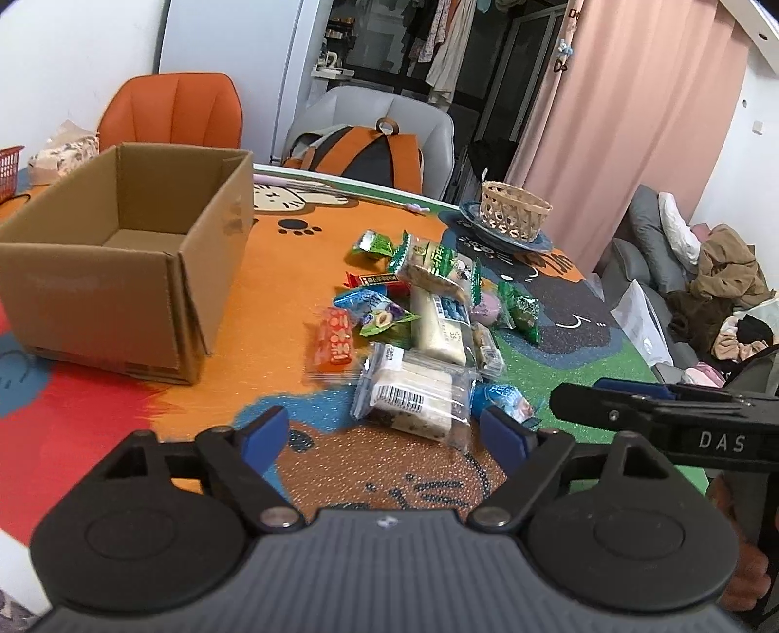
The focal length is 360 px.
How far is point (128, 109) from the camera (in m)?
0.734
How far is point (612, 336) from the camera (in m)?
0.411
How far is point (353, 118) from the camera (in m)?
0.896
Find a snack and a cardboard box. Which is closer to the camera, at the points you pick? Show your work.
Snack: at (431, 267), depth ≈ 29.6 cm
Cardboard box: at (120, 264), depth ≈ 14.1 cm
Comparison: 14.1 < 29.6
Answer: cardboard box
